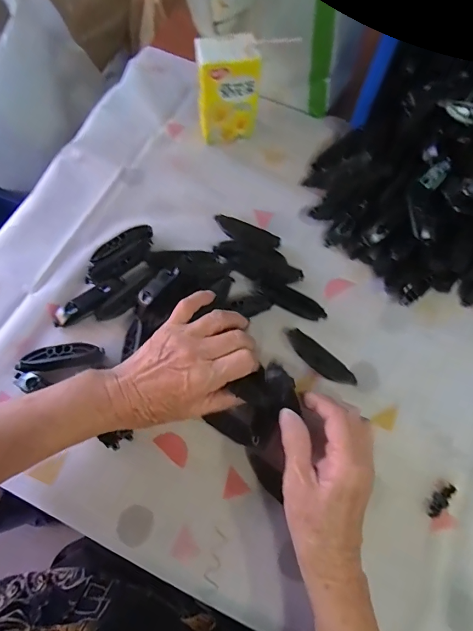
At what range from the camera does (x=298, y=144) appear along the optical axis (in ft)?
1.64

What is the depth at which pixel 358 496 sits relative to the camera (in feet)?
0.93

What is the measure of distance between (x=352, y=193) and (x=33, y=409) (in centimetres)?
39.5

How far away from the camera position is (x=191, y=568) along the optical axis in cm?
32.7

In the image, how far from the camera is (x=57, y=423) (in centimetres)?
29.6

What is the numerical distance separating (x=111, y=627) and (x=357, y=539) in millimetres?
214

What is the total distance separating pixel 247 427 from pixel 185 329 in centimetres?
10.7

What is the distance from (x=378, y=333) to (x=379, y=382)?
0.175 ft

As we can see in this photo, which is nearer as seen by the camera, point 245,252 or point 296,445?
point 296,445

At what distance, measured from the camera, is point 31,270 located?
0.41 m

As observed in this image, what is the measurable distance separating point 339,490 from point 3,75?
2.568 ft

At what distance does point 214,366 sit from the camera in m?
0.32

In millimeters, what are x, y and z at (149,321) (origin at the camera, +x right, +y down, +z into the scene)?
(-89, 6, 387)

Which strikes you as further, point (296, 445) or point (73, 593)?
point (73, 593)

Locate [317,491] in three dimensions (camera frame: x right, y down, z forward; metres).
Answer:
(0.061, 0.131, 0.281)

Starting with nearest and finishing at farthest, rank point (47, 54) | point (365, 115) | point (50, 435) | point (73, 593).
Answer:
point (50, 435) → point (73, 593) → point (365, 115) → point (47, 54)

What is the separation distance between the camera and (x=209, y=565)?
0.33 metres

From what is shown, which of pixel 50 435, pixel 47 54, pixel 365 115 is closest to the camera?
pixel 50 435

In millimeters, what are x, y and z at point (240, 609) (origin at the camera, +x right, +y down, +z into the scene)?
(3, 248, 319)

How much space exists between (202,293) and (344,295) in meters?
0.16

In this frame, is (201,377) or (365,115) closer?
(201,377)

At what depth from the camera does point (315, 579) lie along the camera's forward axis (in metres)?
0.27

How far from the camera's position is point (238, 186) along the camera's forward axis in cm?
47.6
